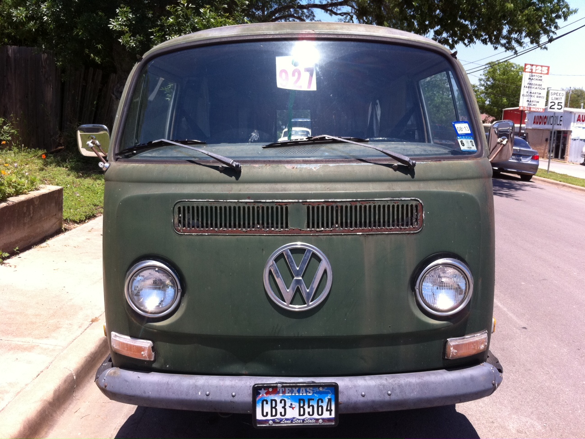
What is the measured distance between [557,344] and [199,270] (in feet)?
11.5

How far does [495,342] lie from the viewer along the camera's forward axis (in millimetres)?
4723

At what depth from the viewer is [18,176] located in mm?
7092

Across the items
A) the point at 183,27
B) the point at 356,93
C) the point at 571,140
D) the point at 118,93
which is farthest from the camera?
the point at 571,140

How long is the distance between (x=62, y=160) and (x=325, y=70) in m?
10.2

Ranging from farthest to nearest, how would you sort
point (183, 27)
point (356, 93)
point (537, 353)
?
point (183, 27), point (537, 353), point (356, 93)

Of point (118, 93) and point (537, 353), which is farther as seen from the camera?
point (118, 93)

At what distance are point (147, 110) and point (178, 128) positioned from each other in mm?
216

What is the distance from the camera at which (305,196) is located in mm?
2561

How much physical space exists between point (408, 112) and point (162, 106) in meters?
1.47

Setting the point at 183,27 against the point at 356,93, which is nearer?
the point at 356,93

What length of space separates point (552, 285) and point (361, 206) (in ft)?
15.4

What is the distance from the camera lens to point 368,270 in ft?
8.45

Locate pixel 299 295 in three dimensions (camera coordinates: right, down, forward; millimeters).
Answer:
(31, 346, 2551)

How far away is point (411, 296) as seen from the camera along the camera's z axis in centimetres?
262

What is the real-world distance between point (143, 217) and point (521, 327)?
3.83 m

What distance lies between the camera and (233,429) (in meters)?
3.32

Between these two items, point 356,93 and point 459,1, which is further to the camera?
point 459,1

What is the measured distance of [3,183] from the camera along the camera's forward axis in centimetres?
634

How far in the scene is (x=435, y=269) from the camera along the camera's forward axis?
259cm

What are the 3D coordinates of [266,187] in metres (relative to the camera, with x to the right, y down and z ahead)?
(-0.12, -0.15, 2.58)

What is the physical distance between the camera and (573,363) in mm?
4352

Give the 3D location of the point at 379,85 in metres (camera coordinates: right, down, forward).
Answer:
(0.51, -0.77, 3.25)
